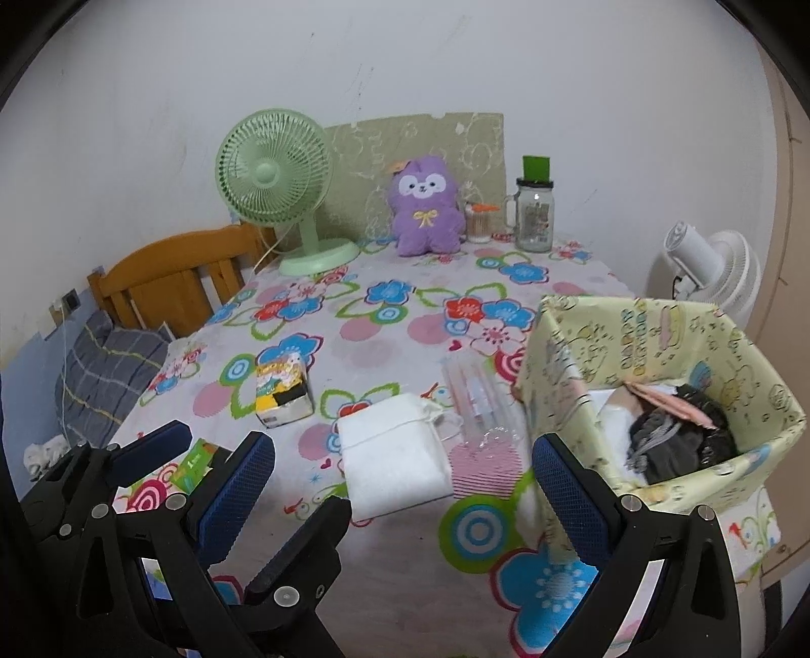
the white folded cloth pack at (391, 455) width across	72 millimeters
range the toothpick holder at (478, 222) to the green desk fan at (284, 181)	377 millimeters
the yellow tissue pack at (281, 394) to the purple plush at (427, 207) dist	433 millimeters
